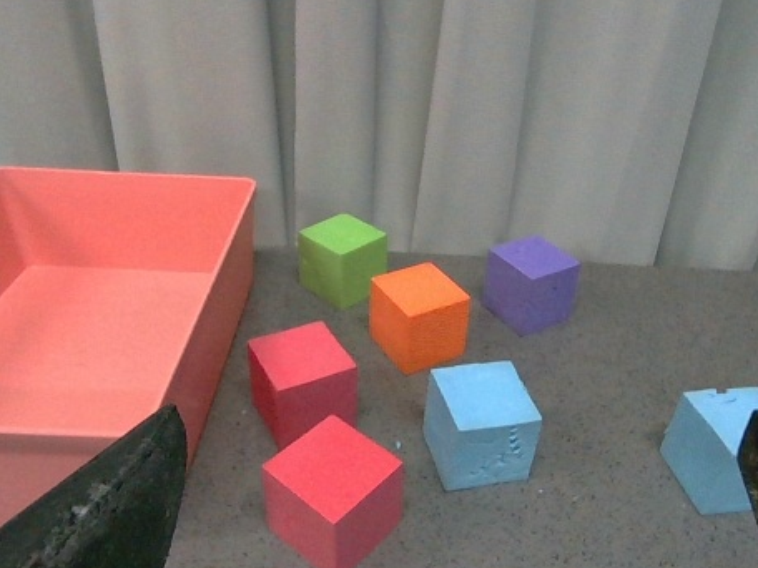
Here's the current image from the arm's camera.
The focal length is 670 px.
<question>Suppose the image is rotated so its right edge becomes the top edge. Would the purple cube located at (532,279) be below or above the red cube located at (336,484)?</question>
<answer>above</answer>
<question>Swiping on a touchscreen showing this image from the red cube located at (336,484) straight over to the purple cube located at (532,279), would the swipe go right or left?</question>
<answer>right</answer>
